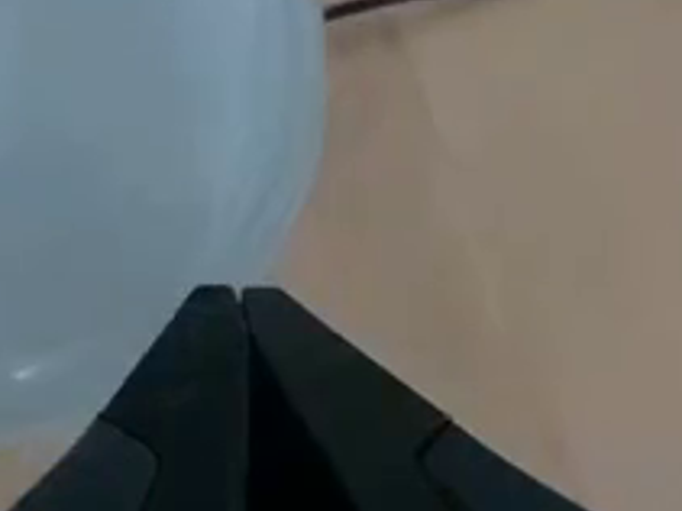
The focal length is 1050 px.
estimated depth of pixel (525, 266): 0.303 m.
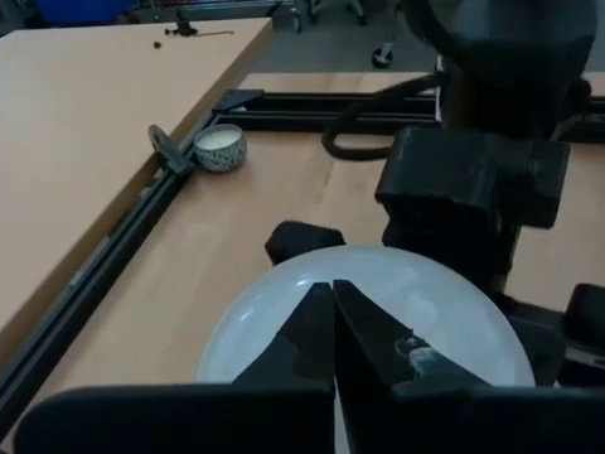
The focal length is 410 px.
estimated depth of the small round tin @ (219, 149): 0.415 m.
